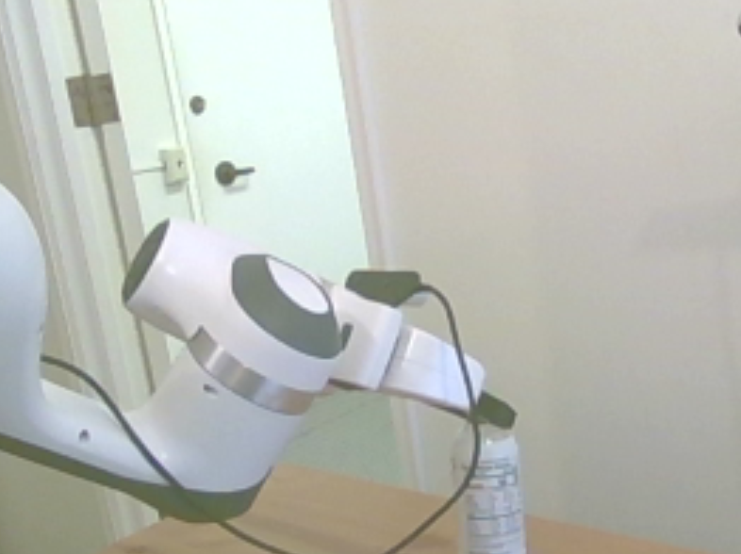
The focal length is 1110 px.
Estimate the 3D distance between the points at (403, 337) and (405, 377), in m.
0.030
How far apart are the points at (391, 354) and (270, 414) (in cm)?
11.9
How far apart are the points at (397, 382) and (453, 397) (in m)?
0.046
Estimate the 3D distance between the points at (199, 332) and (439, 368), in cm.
18.4
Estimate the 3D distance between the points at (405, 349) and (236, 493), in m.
0.163
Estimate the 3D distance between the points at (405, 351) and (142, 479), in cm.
21.1
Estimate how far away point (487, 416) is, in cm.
94.5
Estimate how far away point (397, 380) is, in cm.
81.7
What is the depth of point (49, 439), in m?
0.657
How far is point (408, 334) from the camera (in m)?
0.823
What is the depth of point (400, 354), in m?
0.820
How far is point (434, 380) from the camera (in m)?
0.824
